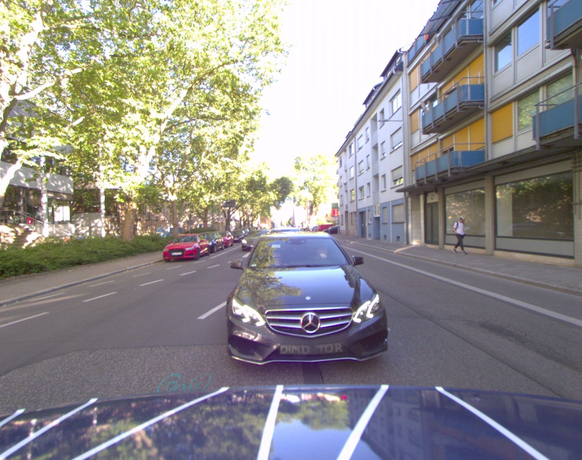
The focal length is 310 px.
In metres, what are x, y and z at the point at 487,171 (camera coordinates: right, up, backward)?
(7.81, 2.32, -12.68)

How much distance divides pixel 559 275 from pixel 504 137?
5924 mm

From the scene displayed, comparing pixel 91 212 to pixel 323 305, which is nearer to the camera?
pixel 323 305

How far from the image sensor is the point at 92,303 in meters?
7.45

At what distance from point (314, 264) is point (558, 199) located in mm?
18388

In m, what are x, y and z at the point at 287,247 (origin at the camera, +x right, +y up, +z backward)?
(-0.07, -0.30, -5.09)

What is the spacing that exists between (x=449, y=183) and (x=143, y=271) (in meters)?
15.5

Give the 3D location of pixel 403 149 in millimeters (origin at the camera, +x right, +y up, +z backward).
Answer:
(7917, 5680, -22324)

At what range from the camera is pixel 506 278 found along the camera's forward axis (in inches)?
367

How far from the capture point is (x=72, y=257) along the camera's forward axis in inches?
505

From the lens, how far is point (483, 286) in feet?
28.3

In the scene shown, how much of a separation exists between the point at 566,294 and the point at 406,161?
15899 mm

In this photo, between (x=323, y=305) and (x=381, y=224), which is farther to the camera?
(x=381, y=224)

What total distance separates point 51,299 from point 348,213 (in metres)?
39.1

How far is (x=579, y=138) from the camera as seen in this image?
7.77 m

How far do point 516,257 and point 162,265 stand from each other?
15.3 meters

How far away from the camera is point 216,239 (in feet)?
70.9

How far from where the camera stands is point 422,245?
19.8 m

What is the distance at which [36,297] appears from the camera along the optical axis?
8.24 metres

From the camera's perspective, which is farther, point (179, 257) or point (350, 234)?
point (350, 234)

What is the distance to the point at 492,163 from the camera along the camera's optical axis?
1159cm

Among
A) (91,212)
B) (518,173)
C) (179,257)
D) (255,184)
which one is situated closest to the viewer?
(518,173)

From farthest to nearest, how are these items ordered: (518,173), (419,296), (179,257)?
(179,257) > (518,173) > (419,296)
